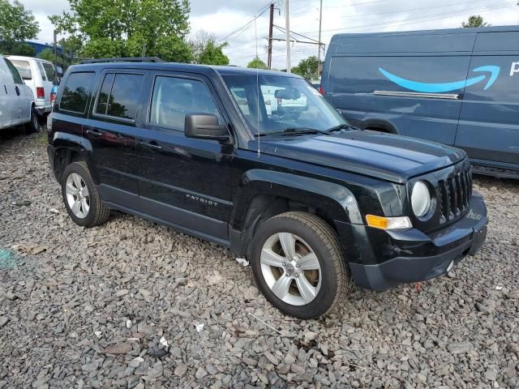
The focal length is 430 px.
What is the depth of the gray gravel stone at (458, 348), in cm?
287.1
